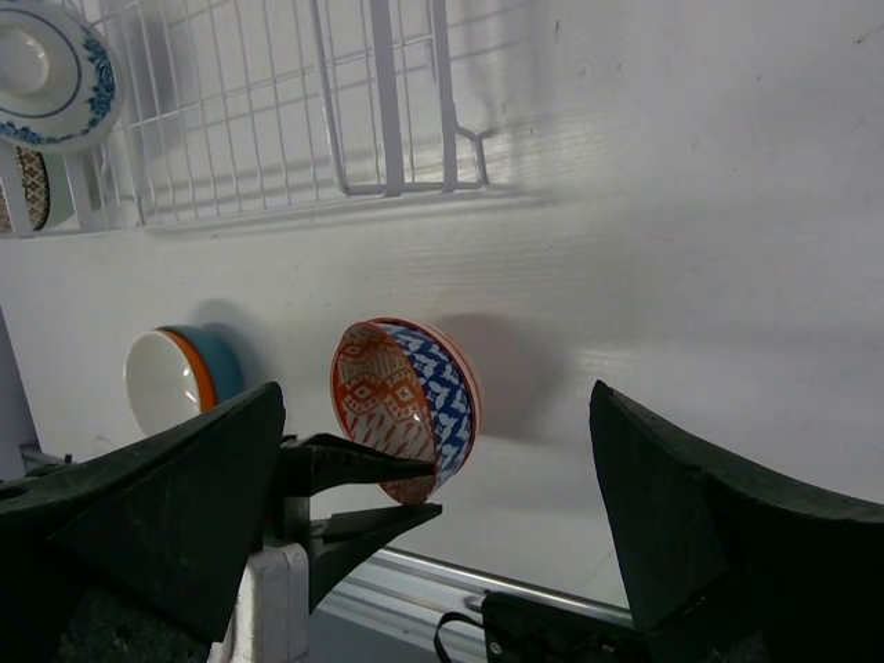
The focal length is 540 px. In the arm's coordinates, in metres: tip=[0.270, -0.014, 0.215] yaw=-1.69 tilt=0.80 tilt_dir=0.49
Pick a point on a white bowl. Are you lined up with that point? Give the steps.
White bowl: at (60, 86)
Going straight down, the gripper lands at: (624, 287)
Gap right in the image ≈ -0.407 m
Gap up in the image ≈ 0.136 m
Image right, in the arm's axes = (cos(yaw), sin(yaw)) = (cos(-1.69), sin(-1.69)) = (-0.119, -0.993)
Image up, in the arm's axes = (-sin(yaw), cos(yaw)) = (0.993, -0.119)
Move = gap right × image right + gap up × image up = -0.407 × (-0.119, -0.993) + 0.136 × (0.993, -0.119) = (0.183, 0.388) m
New position = tip + move = (0.270, -0.014) + (0.183, 0.388) = (0.453, 0.374) m
Length of the move = √(0.183² + 0.388²) = 0.429 m
Lined up (within 0.02 m)? 0.429 ≥ 0.02, so no
